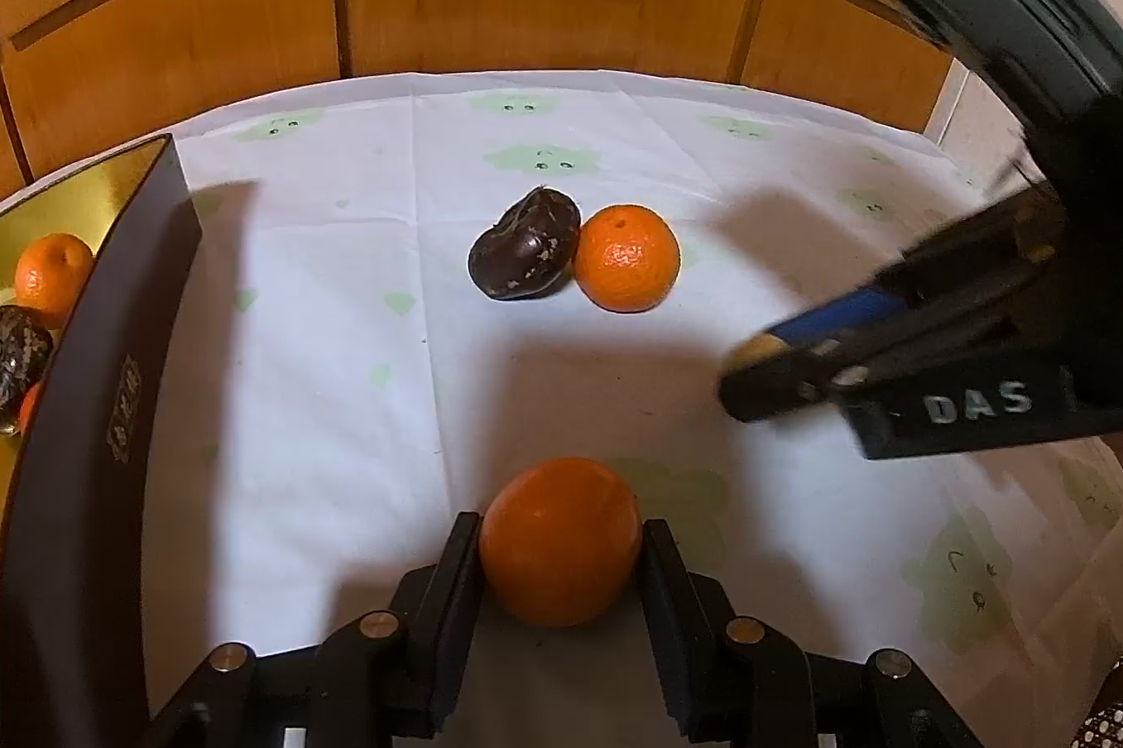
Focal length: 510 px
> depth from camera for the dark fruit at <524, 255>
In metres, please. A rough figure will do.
That's 0.17 m.
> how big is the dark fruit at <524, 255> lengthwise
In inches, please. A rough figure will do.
2 in end to end.
